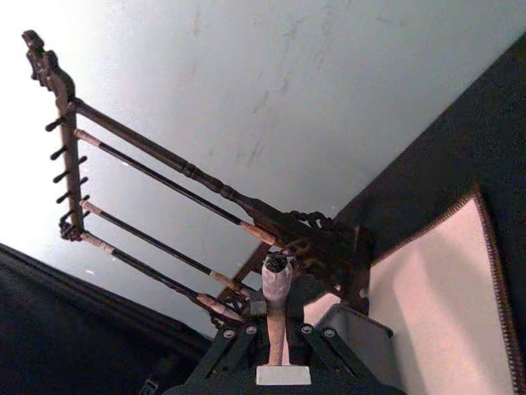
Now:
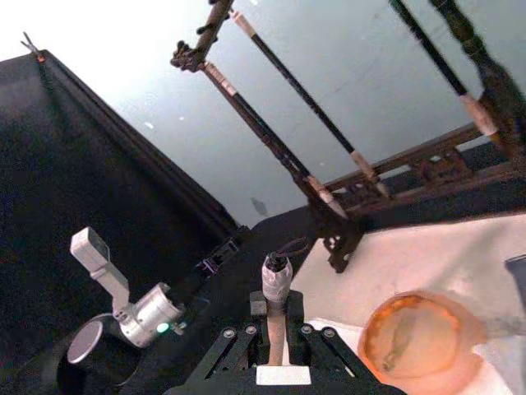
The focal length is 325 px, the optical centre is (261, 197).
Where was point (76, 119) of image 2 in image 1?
[17, 289]
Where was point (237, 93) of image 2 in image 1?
[114, 250]
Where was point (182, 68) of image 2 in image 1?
[71, 240]
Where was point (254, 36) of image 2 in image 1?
[101, 213]
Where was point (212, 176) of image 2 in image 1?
[161, 300]
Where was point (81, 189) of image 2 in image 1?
[32, 359]
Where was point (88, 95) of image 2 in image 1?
[27, 262]
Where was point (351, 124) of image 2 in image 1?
[240, 228]
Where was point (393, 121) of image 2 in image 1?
hidden
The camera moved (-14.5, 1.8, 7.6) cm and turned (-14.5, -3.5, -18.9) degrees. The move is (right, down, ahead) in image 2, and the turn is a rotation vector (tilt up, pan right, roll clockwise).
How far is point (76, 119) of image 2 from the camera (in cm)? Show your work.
Match in image 1: (17, 289)
Lens distortion: small
Corrected for the turn = (17, 289) rotated by (14.5, 3.5, 18.9) degrees = (46, 128)
Parallax in x = 46 - 76 = -30 px
Pixels from centre = 46 - 261 = -215 px
Depth = (focal length * move right - pixels from centre * move ahead) / parallax = (325 * (-14.5) - (-215) * 7.6) / (-30) = (-4712.5 - (-1634)) / (-30) = -3078.5 / (-30) = 102.6 cm
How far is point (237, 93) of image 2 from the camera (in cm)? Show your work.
Match in image 1: (114, 250)
Lens distortion: small
Corrected for the turn = (114, 250) rotated by (14.5, 3.5, 18.9) degrees = (140, 122)
Parallax in x = 140 - 237 = -97 px
Pixels from centre = 140 - 261 = -121 px
Depth = (focal length * move right - pixels from centre * move ahead) / parallax = (325 * (-14.5) - (-121) * 7.6) / (-97) = (-4712.5 - (-919.6)) / (-97) = -3792.9 / (-97) = 39.1 cm
